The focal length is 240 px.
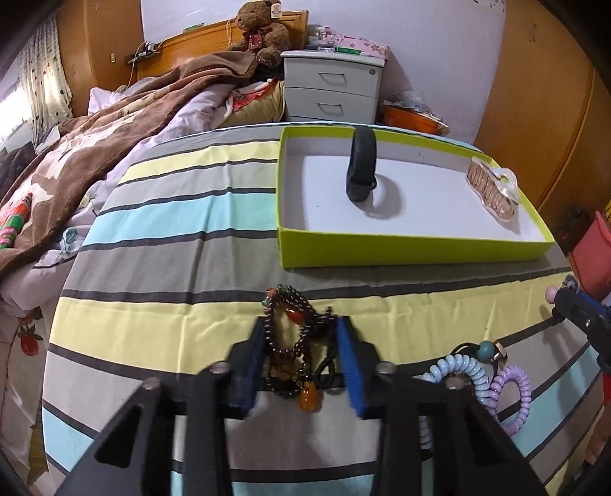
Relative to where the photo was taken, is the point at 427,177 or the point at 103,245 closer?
the point at 103,245

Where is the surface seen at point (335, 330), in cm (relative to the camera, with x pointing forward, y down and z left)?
(11.9, 3.5, -1.7)

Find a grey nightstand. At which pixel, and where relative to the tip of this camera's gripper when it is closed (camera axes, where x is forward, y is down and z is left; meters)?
[332, 88], offset (0.602, -0.721, -0.119)

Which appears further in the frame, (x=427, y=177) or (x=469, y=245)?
(x=427, y=177)

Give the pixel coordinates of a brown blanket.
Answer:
[95, 153]

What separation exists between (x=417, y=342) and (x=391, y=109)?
1210 mm

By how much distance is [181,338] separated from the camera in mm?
119

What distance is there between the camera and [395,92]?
97.3 cm

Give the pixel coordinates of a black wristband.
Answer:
(361, 172)

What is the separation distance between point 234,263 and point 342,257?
7.0cm

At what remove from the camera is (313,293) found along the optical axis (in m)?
0.139

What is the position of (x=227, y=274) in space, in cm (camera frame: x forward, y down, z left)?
(14.5, 0.8, 4.8)

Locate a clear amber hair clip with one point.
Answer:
(492, 187)

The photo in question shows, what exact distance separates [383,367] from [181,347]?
0.107 metres

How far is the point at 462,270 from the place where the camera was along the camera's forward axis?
15.0 cm

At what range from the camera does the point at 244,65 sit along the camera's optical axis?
0.736 m

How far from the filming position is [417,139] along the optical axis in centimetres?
21.5

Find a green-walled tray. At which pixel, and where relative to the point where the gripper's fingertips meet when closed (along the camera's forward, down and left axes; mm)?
[412, 254], offset (7, -40, -70)

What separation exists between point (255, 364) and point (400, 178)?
214 mm

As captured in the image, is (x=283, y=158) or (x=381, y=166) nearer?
(x=283, y=158)

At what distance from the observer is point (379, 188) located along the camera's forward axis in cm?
19.8

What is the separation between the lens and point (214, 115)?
598 millimetres
